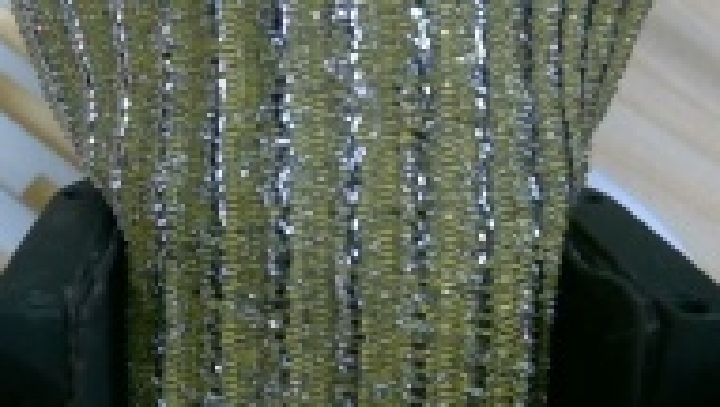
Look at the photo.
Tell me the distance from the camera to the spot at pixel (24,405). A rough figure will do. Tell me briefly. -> Around 7 cm.
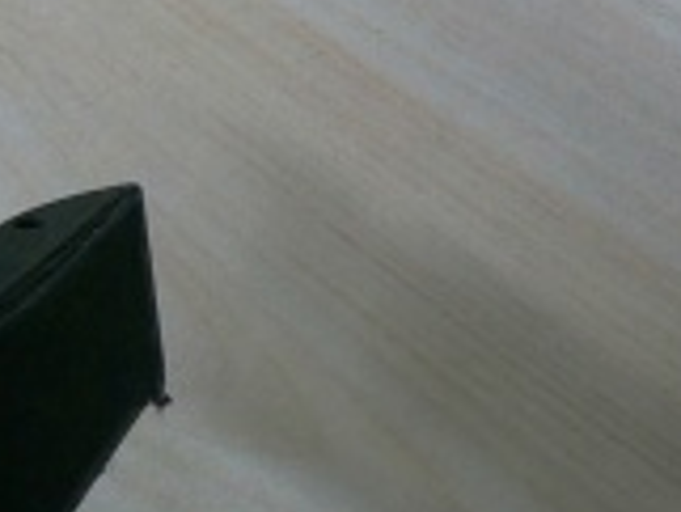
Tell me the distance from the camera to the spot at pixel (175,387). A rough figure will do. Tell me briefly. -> Around 14 cm.
